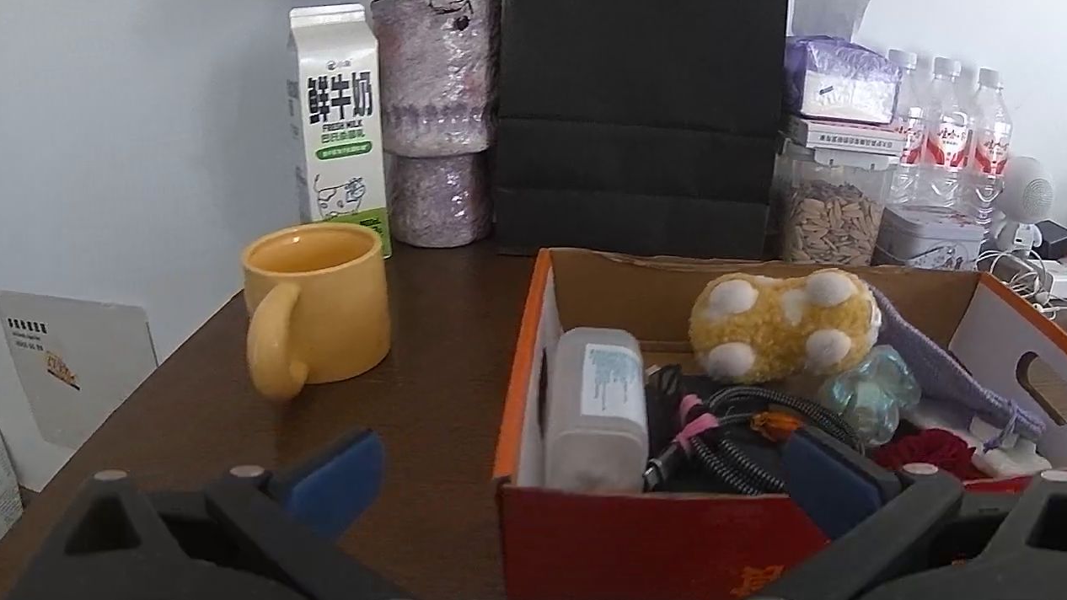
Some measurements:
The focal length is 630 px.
To place the milk carton at pixel [340, 120] at the purple knitted pouch, the robot would have to move it horizontally to the right in the image.
Judged by distance to the camera, the yellow plush toy versus the black paper bag at pixel [644, 78] is closer.
Pushing the purple knitted pouch to the milk carton at pixel [340, 120] moves it, in depth from the camera, farther
Relative to the purple knitted pouch, the yellow plush toy is on the left in the image.
